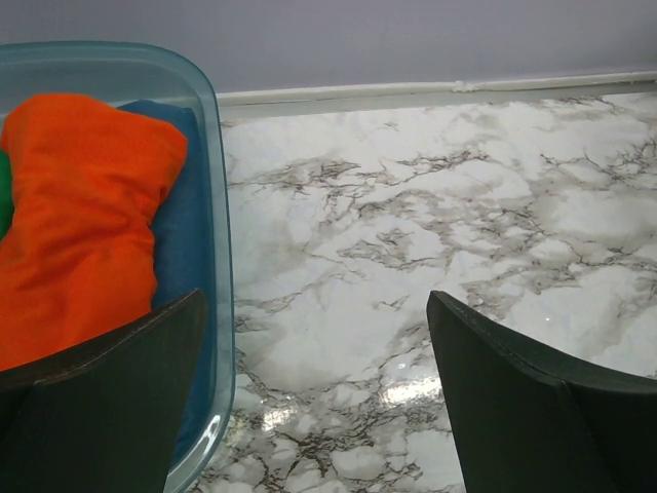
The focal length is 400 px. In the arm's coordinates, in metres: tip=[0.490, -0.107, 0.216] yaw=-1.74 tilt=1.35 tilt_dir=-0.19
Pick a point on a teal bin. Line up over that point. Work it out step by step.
Teal bin: pixel (117, 74)
Going straight down, the gripper lands at: (300, 383)
Offset right in the image ≈ -0.173 m
Offset up in the image ≈ 0.248 m
Image right, in the arm's axes = (cos(yaw), sin(yaw)) = (cos(-1.74), sin(-1.74)) = (-0.168, -0.986)
Image up, in the arm's axes = (-sin(yaw), cos(yaw)) = (0.986, -0.168)
Move = offset right × image right + offset up × image up = -0.173 × (-0.168, -0.986) + 0.248 × (0.986, -0.168) = (0.274, 0.129) m
Target = tip + move = (0.490, -0.107) + (0.274, 0.129) = (0.764, 0.022) m
Distance to move = √(0.274² + 0.129²) = 0.303 m
Already lined up (within 0.02 m)? 0.303 ≥ 0.02, so no
